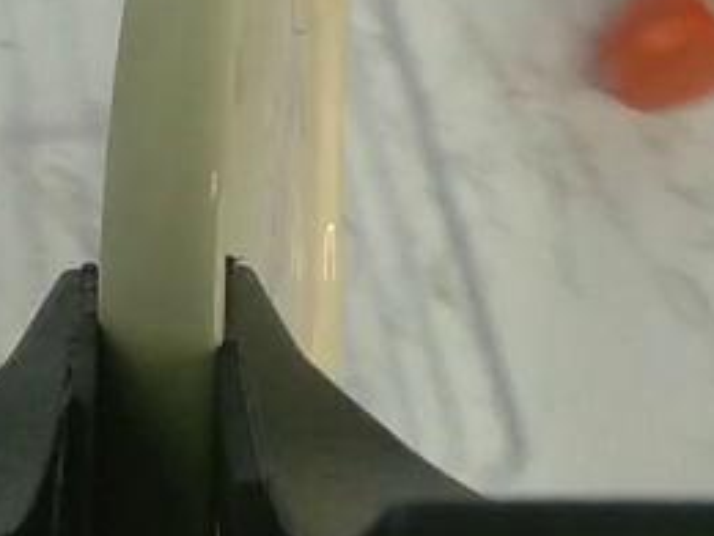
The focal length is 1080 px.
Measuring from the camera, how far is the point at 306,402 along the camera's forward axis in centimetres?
9.6

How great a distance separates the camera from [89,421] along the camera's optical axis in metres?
0.096

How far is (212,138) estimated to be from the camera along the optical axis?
111mm

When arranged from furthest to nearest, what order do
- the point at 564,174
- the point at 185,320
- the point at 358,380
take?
the point at 564,174, the point at 358,380, the point at 185,320

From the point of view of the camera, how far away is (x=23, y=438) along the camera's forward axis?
3.35 inches

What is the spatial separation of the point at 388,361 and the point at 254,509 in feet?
1.526

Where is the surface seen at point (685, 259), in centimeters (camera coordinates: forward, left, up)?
(63.1, -17.7, 0.6)

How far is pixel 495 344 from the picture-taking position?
56.3 cm

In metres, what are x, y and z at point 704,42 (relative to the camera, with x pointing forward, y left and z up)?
(0.568, -0.173, 0.115)

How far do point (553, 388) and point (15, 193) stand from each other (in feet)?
0.931

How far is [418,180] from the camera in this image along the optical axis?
57.2 cm

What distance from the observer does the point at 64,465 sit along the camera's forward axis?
80mm

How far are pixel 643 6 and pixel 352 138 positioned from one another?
0.173 metres

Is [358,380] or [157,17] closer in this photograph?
[157,17]

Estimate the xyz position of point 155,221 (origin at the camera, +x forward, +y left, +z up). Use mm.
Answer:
(109, 21, 5)

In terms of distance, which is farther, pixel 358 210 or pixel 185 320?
pixel 358 210

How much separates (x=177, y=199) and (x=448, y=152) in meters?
0.482

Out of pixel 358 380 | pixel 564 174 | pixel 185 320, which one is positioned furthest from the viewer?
pixel 564 174

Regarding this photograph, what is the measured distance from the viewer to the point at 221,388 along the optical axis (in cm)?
10.0

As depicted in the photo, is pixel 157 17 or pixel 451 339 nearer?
pixel 157 17

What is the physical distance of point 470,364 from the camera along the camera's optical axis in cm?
55.4

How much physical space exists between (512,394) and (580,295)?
0.072 metres

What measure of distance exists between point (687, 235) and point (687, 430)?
0.360 ft
